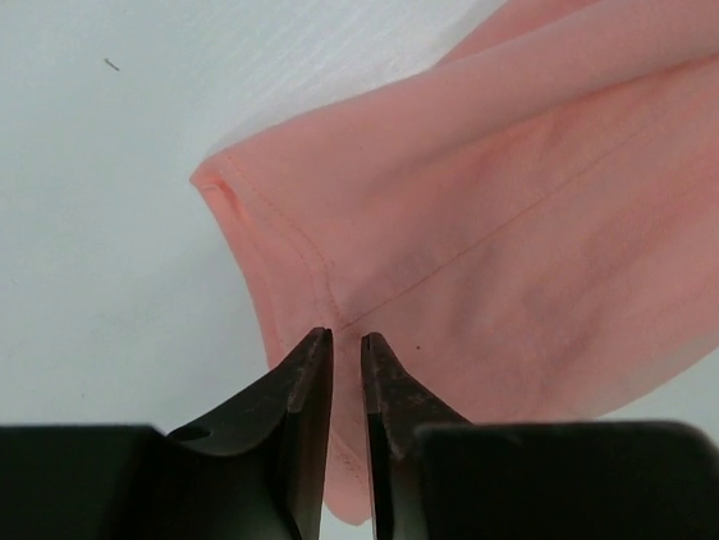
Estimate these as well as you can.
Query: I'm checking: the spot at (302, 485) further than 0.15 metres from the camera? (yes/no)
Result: No
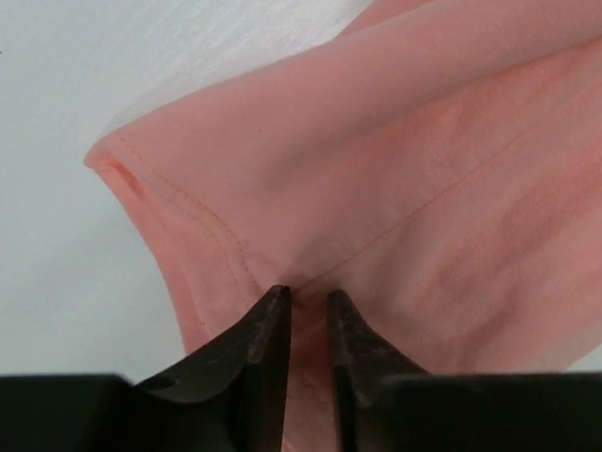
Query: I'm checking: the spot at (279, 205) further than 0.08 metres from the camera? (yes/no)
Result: Yes
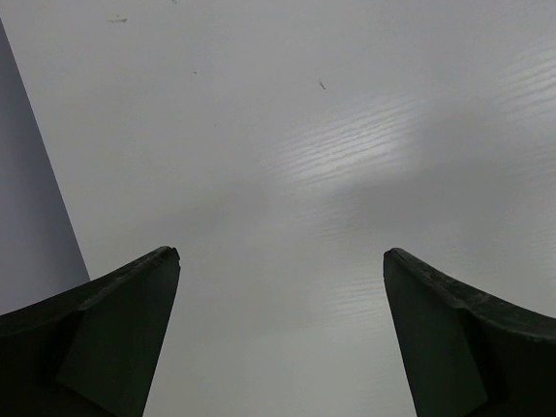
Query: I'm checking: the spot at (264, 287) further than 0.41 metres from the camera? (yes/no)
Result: No
